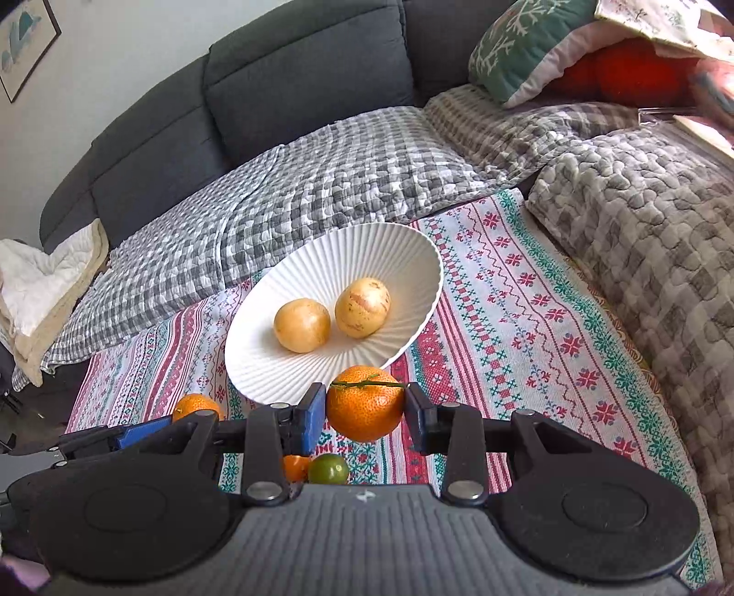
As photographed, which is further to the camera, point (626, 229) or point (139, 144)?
point (139, 144)

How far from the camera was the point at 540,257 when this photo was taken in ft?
0.90

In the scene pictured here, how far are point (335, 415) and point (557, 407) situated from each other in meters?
0.14

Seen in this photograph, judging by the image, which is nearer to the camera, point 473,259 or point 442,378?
point 442,378

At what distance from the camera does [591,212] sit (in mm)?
240

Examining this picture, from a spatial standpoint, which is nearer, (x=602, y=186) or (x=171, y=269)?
(x=602, y=186)

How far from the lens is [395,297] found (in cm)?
28.8

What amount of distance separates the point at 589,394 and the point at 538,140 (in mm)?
276

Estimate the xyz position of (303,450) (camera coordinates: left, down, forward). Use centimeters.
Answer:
(1.9, 4.3, 9.7)

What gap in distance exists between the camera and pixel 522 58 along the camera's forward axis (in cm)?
31.8

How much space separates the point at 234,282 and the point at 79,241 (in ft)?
3.32

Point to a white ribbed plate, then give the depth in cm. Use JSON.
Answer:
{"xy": [298, 275], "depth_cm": 36.2}

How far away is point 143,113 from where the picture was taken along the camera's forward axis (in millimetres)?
806

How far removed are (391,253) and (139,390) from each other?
1.229ft

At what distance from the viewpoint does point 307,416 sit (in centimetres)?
10.4

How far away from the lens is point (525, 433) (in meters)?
0.08

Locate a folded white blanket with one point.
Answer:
(41, 284)

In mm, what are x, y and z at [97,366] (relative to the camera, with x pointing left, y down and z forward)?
(518, 108, 508)

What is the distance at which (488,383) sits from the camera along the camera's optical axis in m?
0.22
